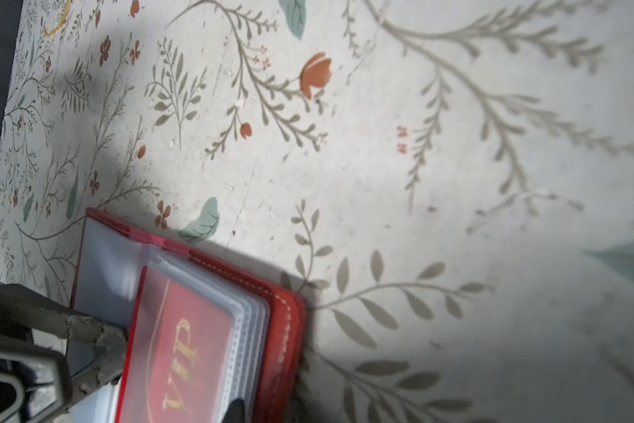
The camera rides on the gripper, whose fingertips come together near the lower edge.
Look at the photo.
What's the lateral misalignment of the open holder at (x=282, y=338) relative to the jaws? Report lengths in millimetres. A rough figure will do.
right 2mm
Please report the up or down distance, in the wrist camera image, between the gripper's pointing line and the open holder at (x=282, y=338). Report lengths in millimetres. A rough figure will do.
up 22mm
